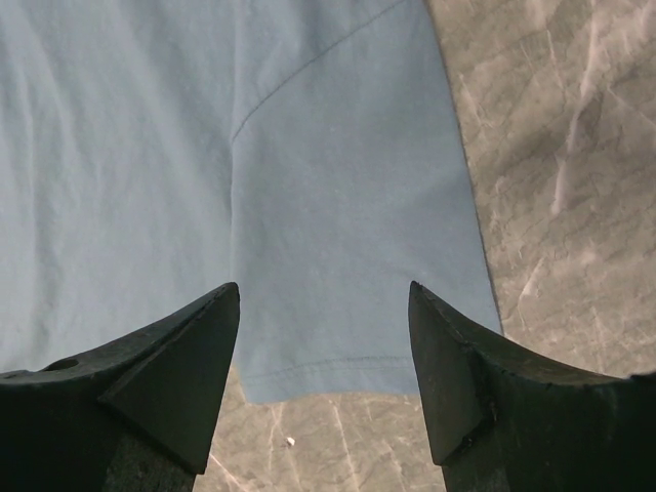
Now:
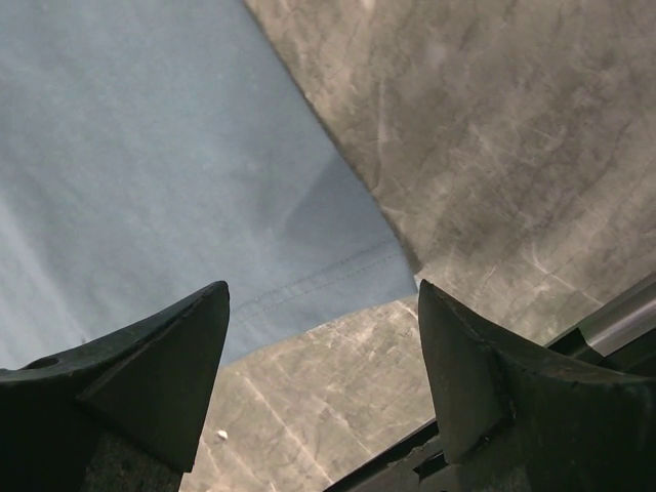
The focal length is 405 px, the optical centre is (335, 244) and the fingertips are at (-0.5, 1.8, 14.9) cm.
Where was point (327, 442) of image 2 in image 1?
[376, 478]
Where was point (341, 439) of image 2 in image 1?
[389, 479]
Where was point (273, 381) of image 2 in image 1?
[356, 417]
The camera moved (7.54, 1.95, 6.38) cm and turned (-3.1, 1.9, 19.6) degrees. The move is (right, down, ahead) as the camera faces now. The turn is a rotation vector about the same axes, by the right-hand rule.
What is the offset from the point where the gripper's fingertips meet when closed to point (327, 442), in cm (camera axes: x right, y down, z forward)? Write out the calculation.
In image 1: (376, 478)
Lens distortion: small
With the camera's turn undone = (376, 478) rotated by (3.1, -1.9, -19.6) degrees = (432, 425)
Disparity in x = 432 − 327 = 105 px
Pixels from centre = 432 − 335 = 97 px
Depth = (focal length × move right − pixels from centre × move ahead) / disparity = (405 × 7.54 − 97 × 6.38) / 105 = (3053.7 − 618.86) / 105 = 2434.84 / 105 = 23.2 cm
Right of the camera = (x − centre x) × depth / focal length = (327 − 335) × 23.2 / 405 = -0.5 cm
Down from the camera = (y − centre y) × depth / focal length = (442 − 244) × 23.2 / 405 = 11.3 cm
Offset = (right, down, depth) − fingertips = (-0.5, 11.3, 23.2) − (-0.5, 1.8, 14.9) = (0.0, 9.5, 8.3) cm
Would closing now pinch that exact spot? no
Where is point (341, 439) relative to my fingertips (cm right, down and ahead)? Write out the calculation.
In image 1: (389, 479)
Lens distortion: small
With the camera's turn undone = (389, 479) rotated by (3.1, -1.9, -19.6) degrees = (444, 421)
Disparity in x = 444 − 341 = 103 px
Pixels from centre = 444 − 335 = 109 px
Depth = (focal length × move right − pixels from centre × move ahead) / disparity = (405 × 7.54 − 109 × 6.38) / 103 = (3053.7 − 695.42) / 103 = 2358.28 / 103 = 22.9 cm
Right of the camera = (x − centre x) × depth / focal length = (341 − 335) × 22.9 / 405 = 0.3 cm
Down from the camera = (y − centre y) × depth / focal length = (439 − 244) × 22.9 / 405 = 11.0 cm
Offset = (right, down, depth) − fingertips = (0.3, 11.0, 22.9) − (-0.5, 1.8, 14.9) = (0.8, 9.2, 8.0) cm
Would closing now pinch that exact spot? no
